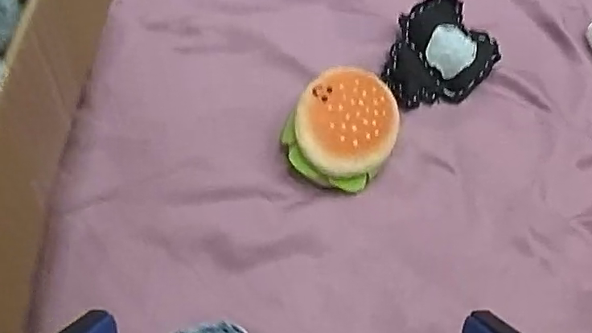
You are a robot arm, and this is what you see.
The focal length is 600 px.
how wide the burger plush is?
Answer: 0.048 m
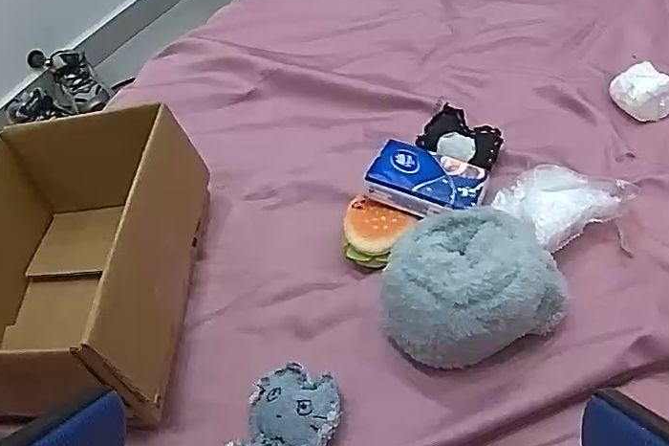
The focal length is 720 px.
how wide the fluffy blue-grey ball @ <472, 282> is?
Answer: 0.093 m
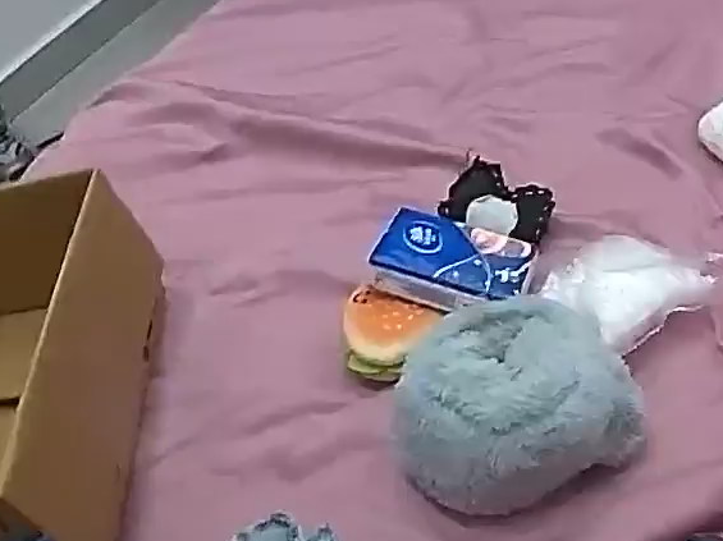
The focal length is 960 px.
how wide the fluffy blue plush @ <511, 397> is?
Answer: 0.093 m
